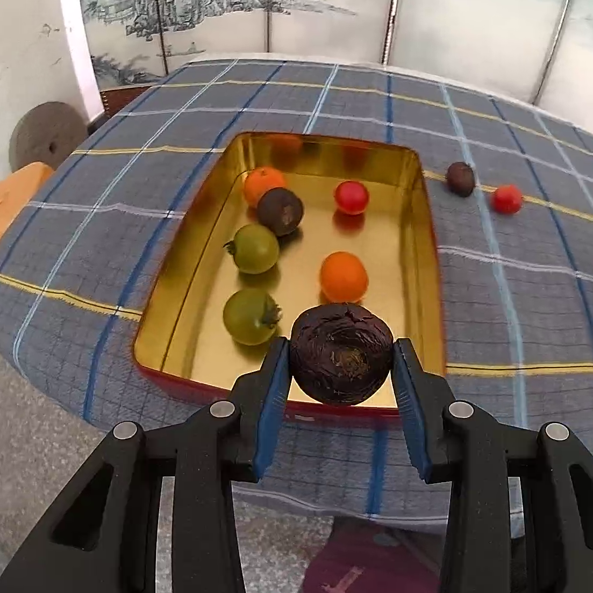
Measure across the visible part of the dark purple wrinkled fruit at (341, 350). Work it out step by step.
True size: about 3.7 cm
Endpoints: (341, 302), (341, 406)
Size in the image = 406 - 302 = 104 px
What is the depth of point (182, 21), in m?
0.95
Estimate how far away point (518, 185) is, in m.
0.36
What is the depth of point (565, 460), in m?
0.05
